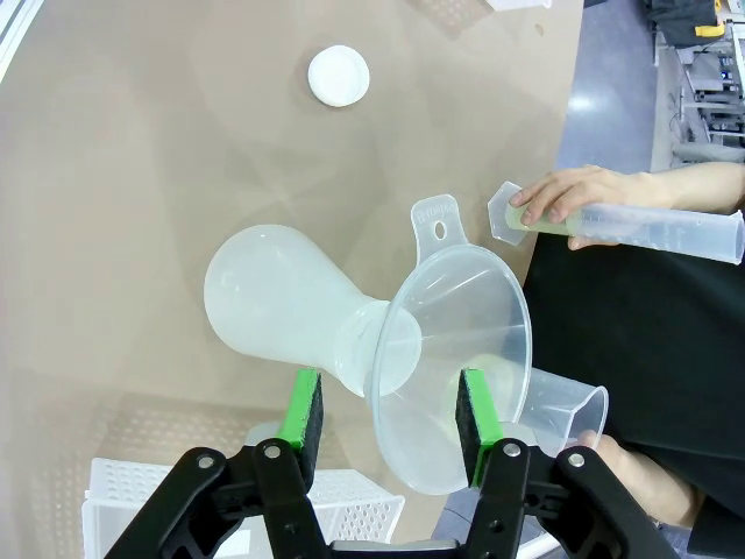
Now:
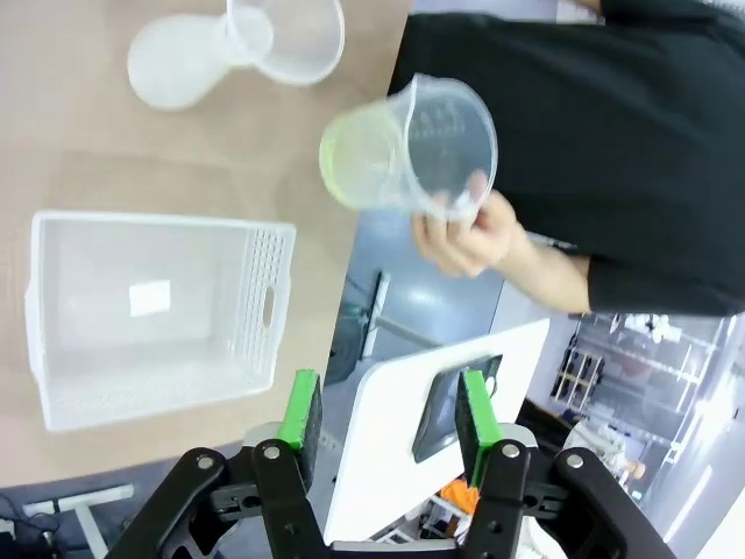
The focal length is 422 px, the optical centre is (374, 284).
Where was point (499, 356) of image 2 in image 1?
hidden
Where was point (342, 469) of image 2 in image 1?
out of view
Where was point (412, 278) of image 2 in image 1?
hidden
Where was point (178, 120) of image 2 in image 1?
[275, 365]
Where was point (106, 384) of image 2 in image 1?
out of view
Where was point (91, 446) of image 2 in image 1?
out of view
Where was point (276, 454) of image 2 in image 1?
on the gripper
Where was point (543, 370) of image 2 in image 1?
hidden
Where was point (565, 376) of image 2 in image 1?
hidden
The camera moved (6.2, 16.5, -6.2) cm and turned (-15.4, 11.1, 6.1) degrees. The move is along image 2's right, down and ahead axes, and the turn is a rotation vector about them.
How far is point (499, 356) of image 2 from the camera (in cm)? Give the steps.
In image 1: hidden, so can't triangulate
Depth by eye ≈ 123.3 cm
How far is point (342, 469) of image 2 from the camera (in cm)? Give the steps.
In image 1: out of view, so can't triangulate
Depth by eye ≈ 87.4 cm
